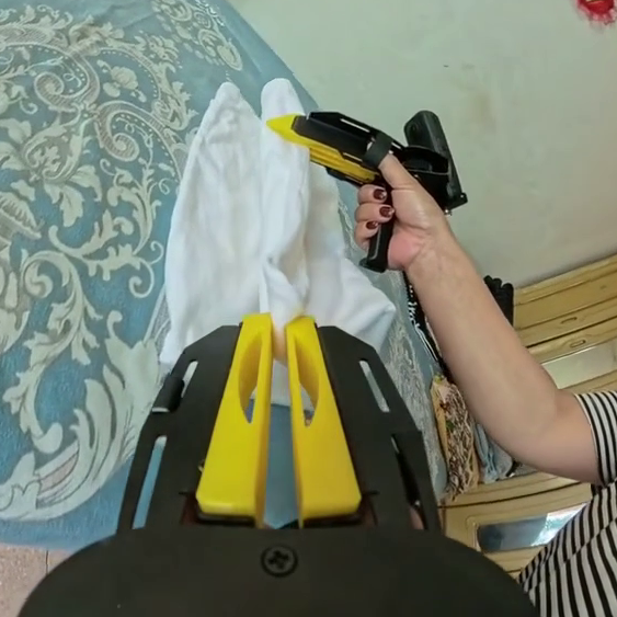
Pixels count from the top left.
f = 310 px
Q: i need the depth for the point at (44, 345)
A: roughly 4.2 in
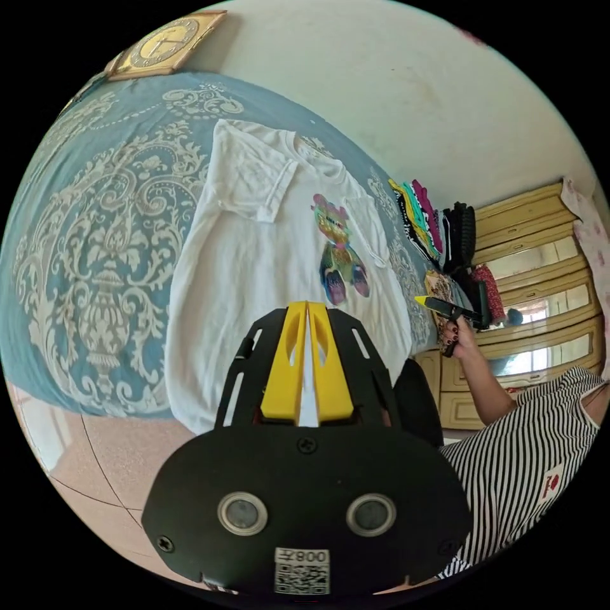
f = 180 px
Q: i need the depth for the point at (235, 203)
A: roughly 8.5 in
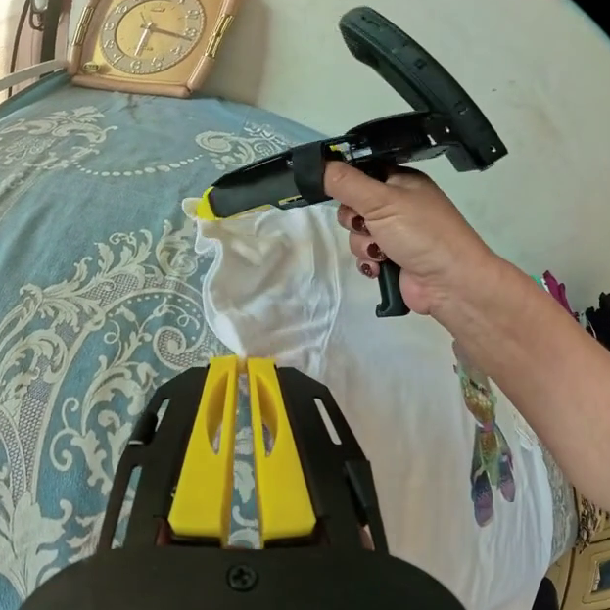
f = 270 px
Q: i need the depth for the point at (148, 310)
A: roughly 7.4 in
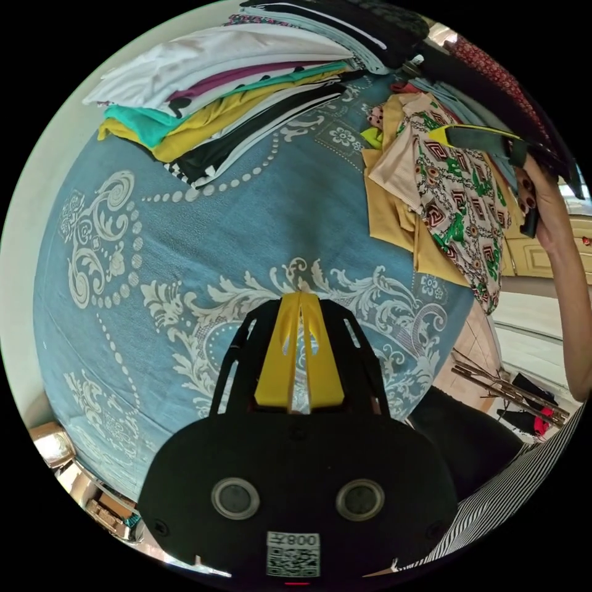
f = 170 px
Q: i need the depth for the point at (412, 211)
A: roughly 6.9 in
